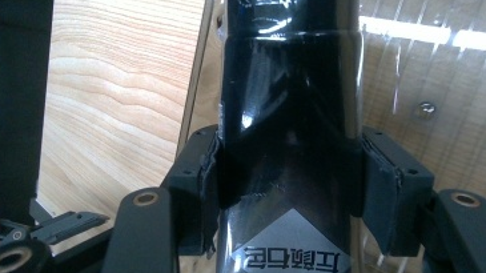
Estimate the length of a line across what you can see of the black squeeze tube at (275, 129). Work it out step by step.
Actual size: about 3.9 cm
Endpoints: (220, 128), (360, 131)
Size in the image = sqrt((360 - 220)^2 + (131 - 128)^2) = 140 px
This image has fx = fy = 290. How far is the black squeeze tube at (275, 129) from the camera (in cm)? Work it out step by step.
Depth = focal length * actual size / size in the image = 290 * 3.9 / 140 = 8.1 cm
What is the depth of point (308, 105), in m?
0.07
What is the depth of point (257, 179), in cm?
7.8
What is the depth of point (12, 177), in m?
1.00
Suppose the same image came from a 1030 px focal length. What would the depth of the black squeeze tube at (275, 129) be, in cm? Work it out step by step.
Depth = focal length * actual size / size in the image = 1030 * 3.9 / 140 = 28.7 cm
